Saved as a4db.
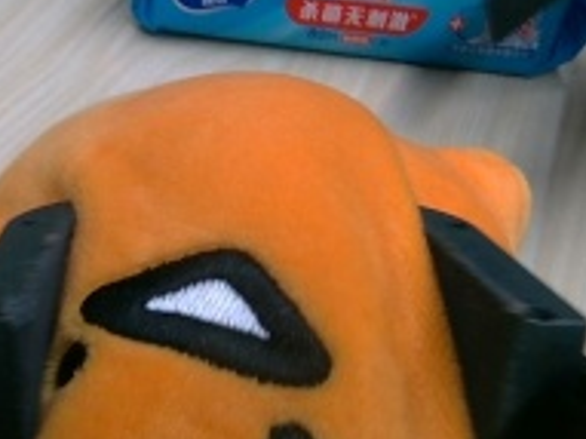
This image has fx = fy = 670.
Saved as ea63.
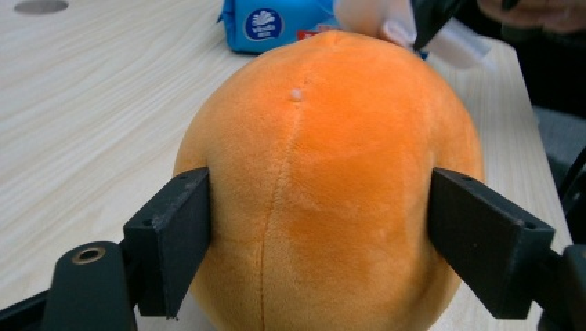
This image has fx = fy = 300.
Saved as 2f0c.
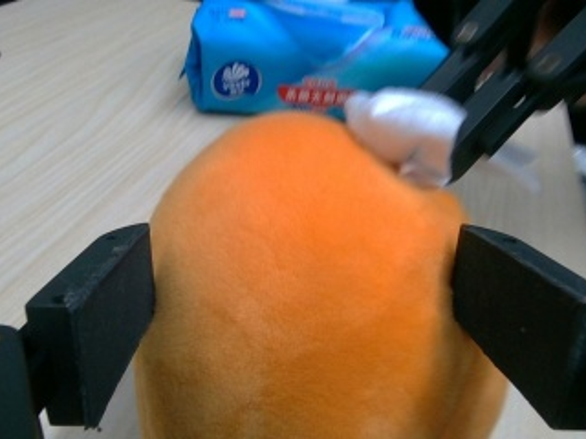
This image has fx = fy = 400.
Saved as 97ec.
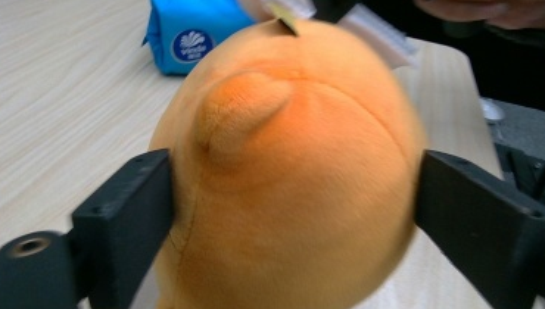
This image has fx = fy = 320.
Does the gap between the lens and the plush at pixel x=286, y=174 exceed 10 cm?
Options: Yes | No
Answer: No
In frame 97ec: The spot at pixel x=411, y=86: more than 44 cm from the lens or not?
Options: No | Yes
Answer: No
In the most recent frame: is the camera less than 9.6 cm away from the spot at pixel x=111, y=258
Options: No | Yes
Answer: Yes
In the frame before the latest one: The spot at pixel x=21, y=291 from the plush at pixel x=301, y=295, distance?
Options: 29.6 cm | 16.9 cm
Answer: 16.9 cm
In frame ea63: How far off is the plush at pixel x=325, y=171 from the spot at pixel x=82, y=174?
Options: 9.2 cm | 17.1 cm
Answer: 17.1 cm
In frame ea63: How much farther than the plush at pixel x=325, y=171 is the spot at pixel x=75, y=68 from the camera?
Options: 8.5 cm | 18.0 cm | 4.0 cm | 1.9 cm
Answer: 18.0 cm
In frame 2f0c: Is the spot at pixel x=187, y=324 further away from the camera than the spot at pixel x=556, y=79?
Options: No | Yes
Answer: No
